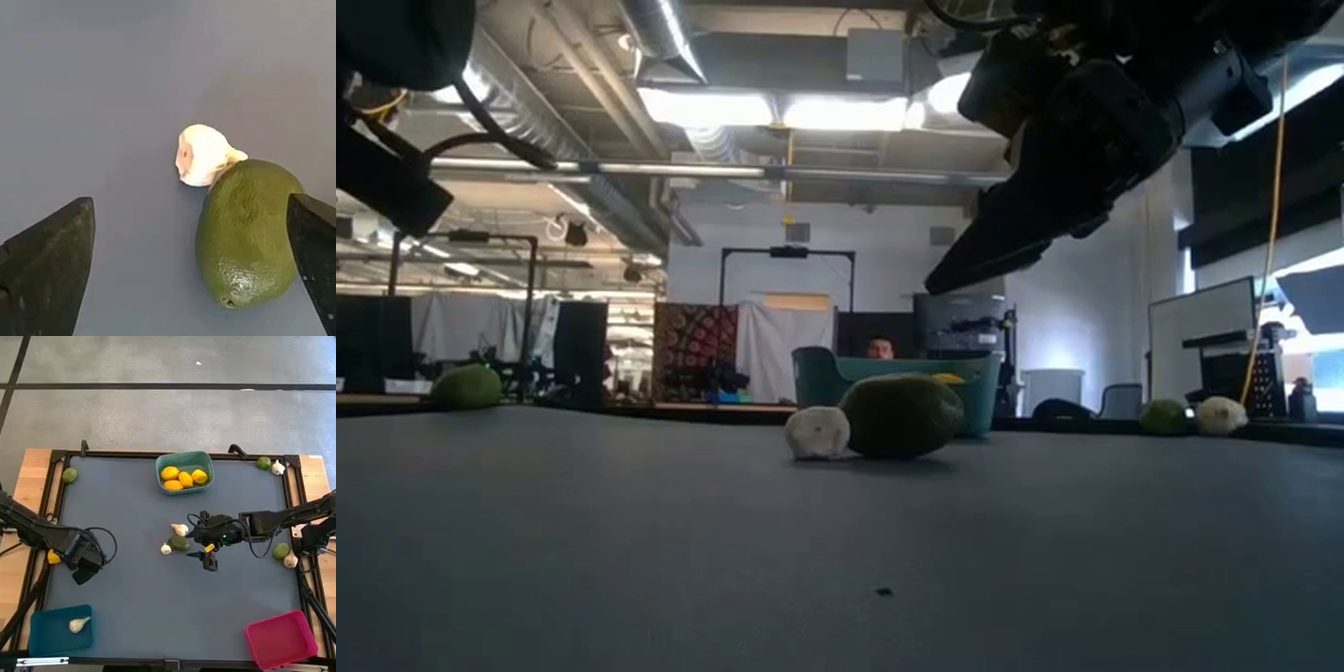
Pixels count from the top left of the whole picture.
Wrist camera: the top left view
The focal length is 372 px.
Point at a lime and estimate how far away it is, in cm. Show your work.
Location: (246, 231)
Edges: (241, 308), (254, 160)
Apparent span = sqrt((254 - 241)^2 + (308 - 160)^2) = 149 px
Physical span: about 6.6 cm
Depth = focal length * physical span / apparent span = 372 * 6.6 / 149 = 16.5 cm
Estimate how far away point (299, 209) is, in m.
0.097
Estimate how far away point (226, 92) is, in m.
0.246
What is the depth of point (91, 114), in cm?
24.3
